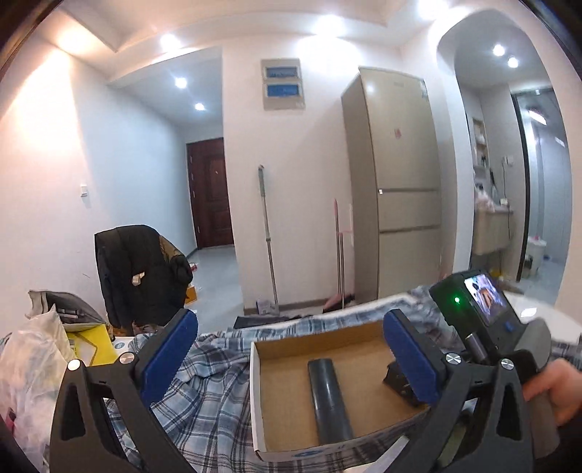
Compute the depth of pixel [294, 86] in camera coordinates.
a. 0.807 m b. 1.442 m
b
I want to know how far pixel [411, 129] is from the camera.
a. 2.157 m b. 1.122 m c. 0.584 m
b
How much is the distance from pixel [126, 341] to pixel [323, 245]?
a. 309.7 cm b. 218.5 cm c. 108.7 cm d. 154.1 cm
d
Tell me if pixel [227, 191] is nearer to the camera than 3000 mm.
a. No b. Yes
a
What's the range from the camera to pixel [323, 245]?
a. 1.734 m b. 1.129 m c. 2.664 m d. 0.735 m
a
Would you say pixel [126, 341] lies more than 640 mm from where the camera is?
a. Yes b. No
b
